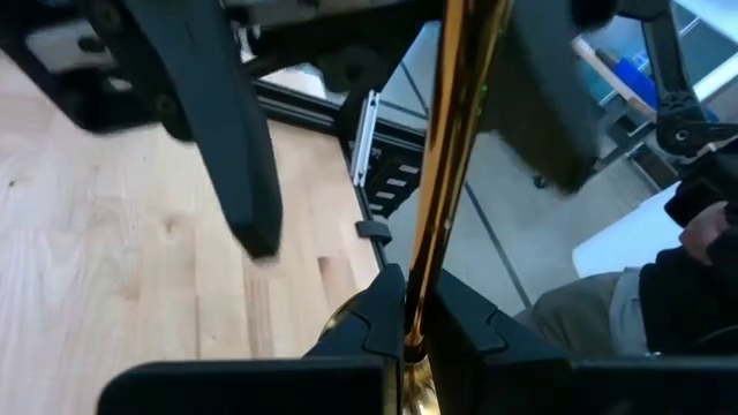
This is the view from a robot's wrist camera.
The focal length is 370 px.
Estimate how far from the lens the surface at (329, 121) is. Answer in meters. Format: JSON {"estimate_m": 0.652}
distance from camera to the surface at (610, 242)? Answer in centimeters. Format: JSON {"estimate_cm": 288.3}
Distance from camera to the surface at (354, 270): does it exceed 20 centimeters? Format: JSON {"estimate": true}
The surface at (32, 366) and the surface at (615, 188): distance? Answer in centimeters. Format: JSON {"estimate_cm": 524.6}
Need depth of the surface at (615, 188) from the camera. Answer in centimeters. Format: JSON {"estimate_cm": 443.7}
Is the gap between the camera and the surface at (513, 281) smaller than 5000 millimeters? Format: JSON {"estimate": true}
